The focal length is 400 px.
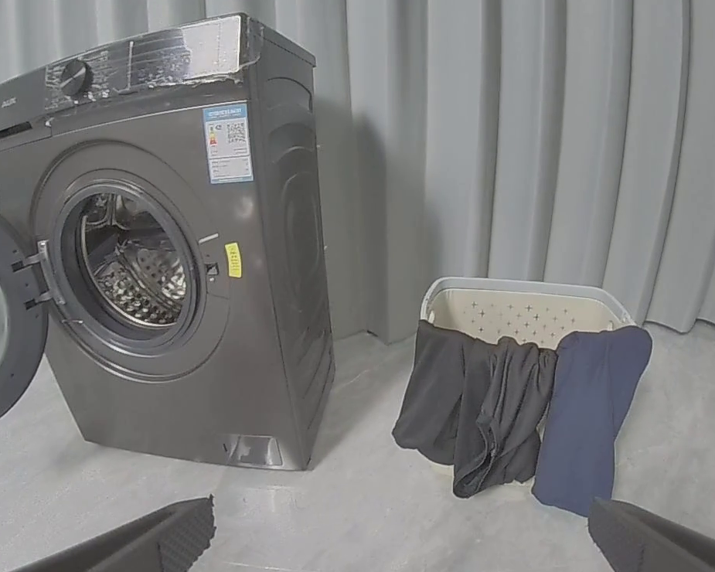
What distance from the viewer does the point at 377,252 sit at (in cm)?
117.5

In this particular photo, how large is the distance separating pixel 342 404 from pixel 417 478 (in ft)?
1.008

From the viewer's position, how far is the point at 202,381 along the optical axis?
72.3 centimetres

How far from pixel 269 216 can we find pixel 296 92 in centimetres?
29.8

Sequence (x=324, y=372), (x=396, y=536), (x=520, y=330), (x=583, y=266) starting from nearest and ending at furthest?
(x=396, y=536) → (x=520, y=330) → (x=324, y=372) → (x=583, y=266)

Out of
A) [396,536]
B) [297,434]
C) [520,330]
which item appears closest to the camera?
[396,536]

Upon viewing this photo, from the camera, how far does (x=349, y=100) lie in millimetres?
1075

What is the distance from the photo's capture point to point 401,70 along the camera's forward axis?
3.199 feet

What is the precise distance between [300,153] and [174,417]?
1.930ft

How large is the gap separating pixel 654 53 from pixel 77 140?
1379mm

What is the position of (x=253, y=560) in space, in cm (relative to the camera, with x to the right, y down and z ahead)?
(-19.0, 47.8, 61.3)

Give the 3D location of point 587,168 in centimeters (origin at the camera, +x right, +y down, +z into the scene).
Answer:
(64.4, -33.9, 101.6)

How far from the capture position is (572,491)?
559 millimetres

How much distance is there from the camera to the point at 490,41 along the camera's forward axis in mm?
914

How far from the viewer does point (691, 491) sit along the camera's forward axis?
0.609m

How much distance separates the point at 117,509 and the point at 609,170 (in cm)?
148.8

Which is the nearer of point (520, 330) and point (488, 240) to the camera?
point (520, 330)

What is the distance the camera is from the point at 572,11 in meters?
0.891

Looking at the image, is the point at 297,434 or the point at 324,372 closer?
the point at 297,434

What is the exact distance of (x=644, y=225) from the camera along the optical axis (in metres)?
1.039

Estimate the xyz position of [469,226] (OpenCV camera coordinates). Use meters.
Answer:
(0.311, -0.169, 1.094)

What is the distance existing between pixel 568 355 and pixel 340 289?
78.7cm

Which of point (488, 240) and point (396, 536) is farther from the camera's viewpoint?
point (488, 240)
